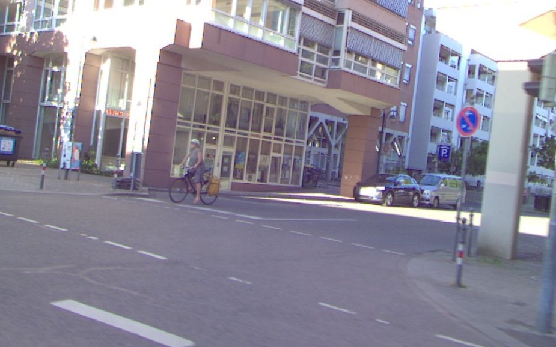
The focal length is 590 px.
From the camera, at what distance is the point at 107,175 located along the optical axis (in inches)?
980

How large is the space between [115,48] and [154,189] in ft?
20.4

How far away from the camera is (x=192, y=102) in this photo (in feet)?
95.3

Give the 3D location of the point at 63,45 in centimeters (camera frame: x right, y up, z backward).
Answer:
(-944, 540, -2558)

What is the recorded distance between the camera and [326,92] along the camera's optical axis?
94.2ft

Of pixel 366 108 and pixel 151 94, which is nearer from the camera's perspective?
pixel 151 94

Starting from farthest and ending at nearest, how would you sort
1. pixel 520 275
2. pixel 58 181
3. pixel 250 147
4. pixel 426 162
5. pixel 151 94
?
1. pixel 426 162
2. pixel 250 147
3. pixel 151 94
4. pixel 58 181
5. pixel 520 275

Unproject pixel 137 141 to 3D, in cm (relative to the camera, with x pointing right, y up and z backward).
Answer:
(-516, 114, -2165)

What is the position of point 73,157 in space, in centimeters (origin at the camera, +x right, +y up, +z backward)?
(-673, 51, -1920)

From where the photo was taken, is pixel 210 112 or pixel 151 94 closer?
pixel 151 94

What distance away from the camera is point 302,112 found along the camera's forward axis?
34930 mm

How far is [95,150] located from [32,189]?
10159 mm

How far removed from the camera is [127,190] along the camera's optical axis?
1782cm

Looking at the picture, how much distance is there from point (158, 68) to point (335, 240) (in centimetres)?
1135

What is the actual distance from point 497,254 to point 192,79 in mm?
19183

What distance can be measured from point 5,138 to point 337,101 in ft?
52.5

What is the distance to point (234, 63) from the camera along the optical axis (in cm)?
2337

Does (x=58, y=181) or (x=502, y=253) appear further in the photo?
(x=58, y=181)

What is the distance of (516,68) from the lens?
13.3 metres

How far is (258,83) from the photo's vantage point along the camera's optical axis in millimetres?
29061

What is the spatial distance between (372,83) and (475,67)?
1804 inches

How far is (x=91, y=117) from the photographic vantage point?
24972 mm

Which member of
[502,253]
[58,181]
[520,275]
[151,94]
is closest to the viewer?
[520,275]
